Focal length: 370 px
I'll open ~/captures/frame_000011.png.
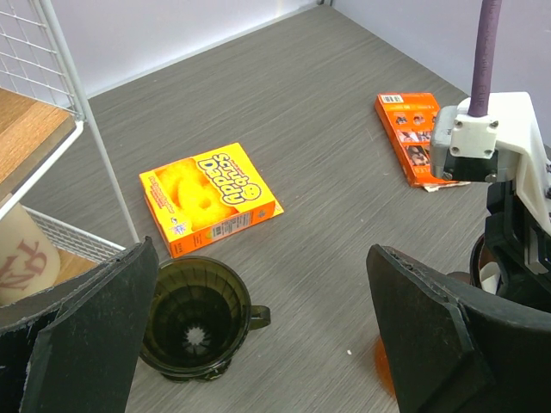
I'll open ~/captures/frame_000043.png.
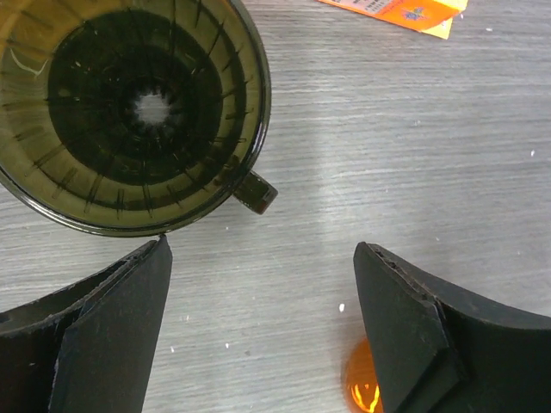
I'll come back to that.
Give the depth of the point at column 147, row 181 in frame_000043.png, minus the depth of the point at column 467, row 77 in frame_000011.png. -52.2 centimetres
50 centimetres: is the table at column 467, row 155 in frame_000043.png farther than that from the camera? No
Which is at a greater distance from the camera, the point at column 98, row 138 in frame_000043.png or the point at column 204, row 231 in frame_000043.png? The point at column 204, row 231 in frame_000043.png
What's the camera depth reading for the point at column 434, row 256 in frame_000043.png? About 26.2 centimetres
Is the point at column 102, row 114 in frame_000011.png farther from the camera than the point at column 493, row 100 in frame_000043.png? Yes
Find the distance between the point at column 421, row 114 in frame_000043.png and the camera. About 24.2 centimetres
